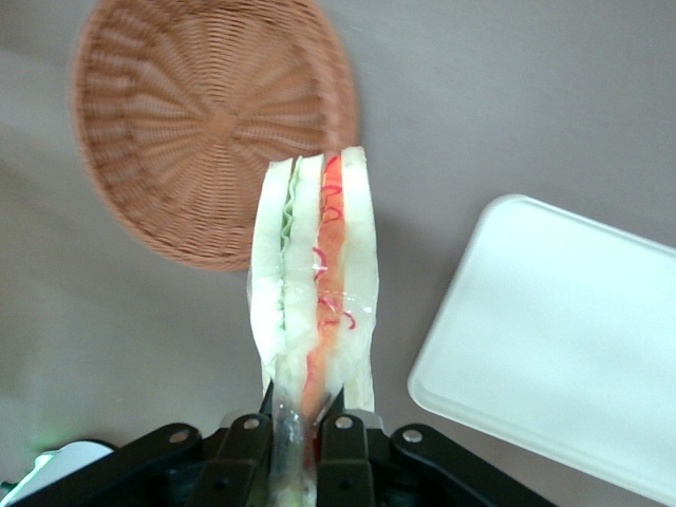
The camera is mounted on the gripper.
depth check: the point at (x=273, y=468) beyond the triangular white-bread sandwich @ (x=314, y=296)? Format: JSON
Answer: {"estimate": false}
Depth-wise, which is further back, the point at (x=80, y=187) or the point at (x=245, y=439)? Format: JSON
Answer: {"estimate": "point at (x=80, y=187)"}
